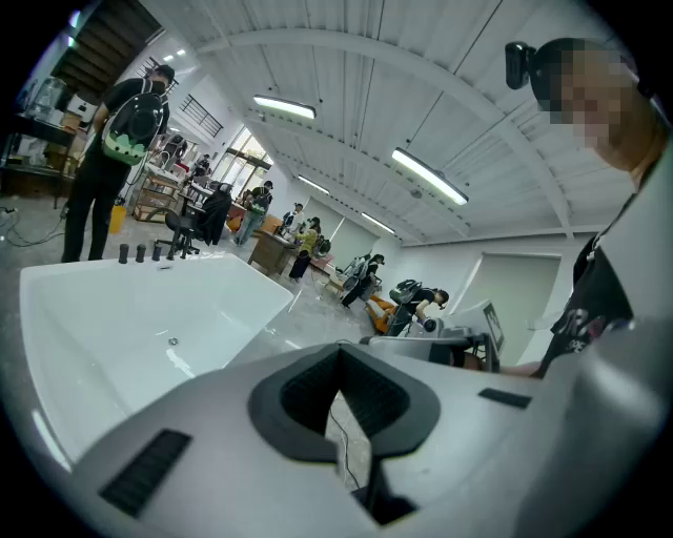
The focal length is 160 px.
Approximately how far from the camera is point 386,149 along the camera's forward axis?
2.047 meters

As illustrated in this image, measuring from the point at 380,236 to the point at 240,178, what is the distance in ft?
15.709

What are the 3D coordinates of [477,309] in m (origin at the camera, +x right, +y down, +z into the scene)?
(0.159, 0.047, 0.143)

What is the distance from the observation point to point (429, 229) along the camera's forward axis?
3770 mm

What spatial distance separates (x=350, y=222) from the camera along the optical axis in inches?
180.47

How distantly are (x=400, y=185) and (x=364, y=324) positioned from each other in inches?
108.46

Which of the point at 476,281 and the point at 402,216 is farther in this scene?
the point at 402,216

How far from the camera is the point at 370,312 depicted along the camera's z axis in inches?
151.37

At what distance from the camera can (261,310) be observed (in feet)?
3.973

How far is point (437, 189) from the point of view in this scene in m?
2.226

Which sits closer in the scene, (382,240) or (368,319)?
(368,319)

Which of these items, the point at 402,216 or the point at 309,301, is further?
the point at 402,216

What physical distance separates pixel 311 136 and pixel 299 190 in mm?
2109

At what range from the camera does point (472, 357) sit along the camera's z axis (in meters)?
0.123

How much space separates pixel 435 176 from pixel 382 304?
127.90 inches

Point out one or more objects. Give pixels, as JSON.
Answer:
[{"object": "tub", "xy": [106, 305]}]

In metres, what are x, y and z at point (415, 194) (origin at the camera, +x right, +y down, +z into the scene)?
(1.197, -1.114, 2.159)

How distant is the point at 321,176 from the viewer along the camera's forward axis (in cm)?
418.4
